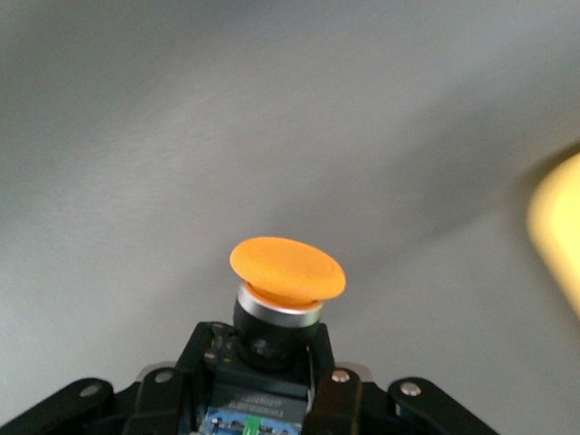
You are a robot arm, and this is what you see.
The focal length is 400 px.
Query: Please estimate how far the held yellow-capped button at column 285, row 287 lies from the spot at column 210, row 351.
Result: 3.9cm
